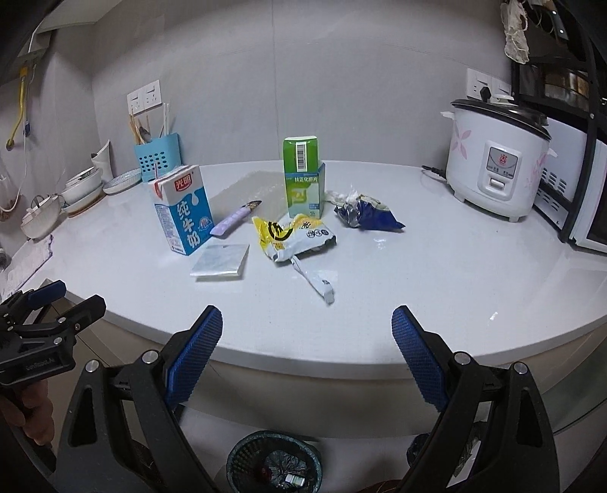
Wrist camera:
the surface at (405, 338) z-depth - 9.6 cm
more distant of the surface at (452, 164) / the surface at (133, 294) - the surface at (452, 164)
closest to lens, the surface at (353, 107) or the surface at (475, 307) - the surface at (475, 307)
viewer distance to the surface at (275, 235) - 28.5 cm
